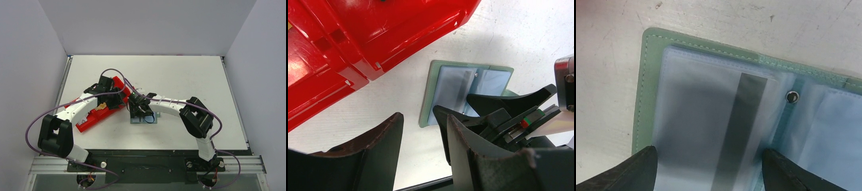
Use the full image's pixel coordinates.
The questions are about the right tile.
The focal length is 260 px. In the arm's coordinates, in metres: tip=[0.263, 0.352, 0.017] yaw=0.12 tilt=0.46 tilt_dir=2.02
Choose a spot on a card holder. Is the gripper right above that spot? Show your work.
Card holder: pixel (857, 138)
Spot straight below the gripper: (709, 149)
Offset right in the image ≈ 0.080 m
Offset up in the image ≈ 0.013 m
Image right, in the arm's axes = (cos(yaw), sin(yaw)) = (cos(0.12), sin(0.12)) = (0.993, 0.120)
Image up, in the arm's axes = (-sin(yaw), cos(yaw)) = (-0.120, 0.993)
Move = offset right * image right + offset up * image up = 0.080 * (0.993, 0.120) + 0.013 * (-0.120, 0.993) = (0.078, 0.023) m
New position = tip + move = (0.263, 0.352) + (0.078, 0.023) = (0.341, 0.375) m
Distance to move = sqrt(0.078^2 + 0.023^2) = 0.081 m
Lined up (within 0.02 m)? 0.081 >= 0.02, so no
